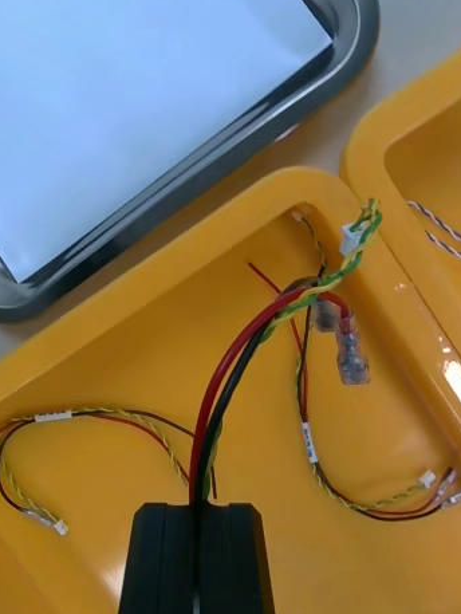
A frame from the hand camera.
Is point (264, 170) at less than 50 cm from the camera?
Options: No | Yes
Yes
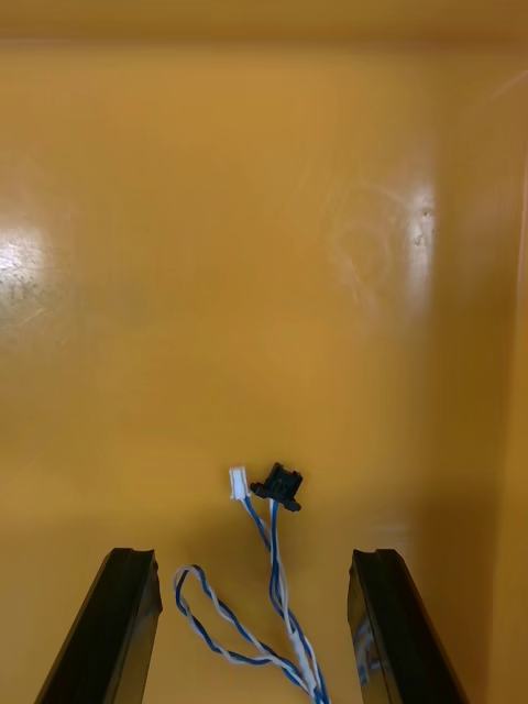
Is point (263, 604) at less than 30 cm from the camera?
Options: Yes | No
Yes
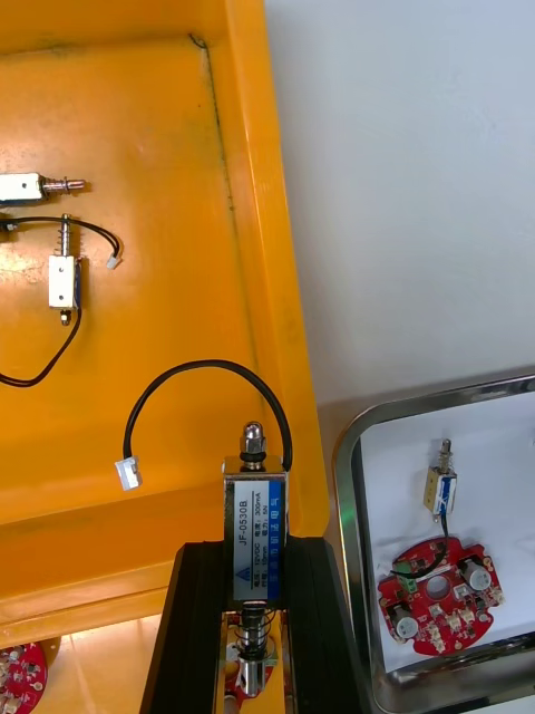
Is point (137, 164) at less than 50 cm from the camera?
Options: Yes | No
Yes
